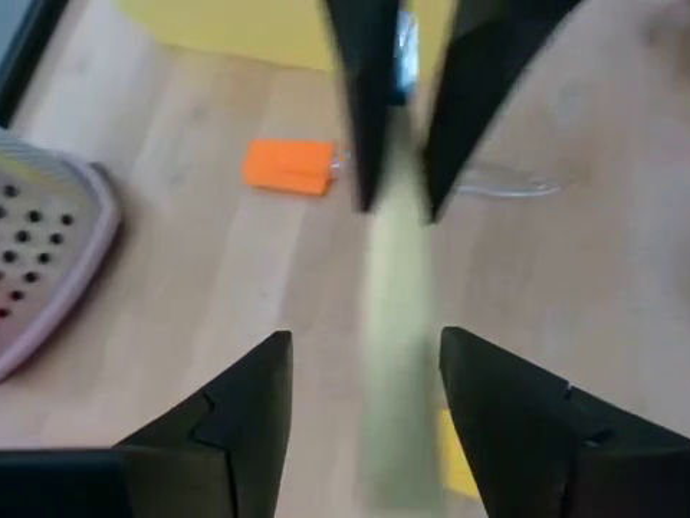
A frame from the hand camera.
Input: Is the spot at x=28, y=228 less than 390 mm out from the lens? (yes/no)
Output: Yes.
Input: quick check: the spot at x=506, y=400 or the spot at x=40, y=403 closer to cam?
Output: The spot at x=506, y=400.
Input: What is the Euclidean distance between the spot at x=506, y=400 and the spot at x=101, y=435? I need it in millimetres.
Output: 251 mm.
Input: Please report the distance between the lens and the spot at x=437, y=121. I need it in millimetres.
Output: 119 mm.
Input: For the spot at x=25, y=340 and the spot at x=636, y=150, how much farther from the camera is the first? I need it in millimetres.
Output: 42 mm.
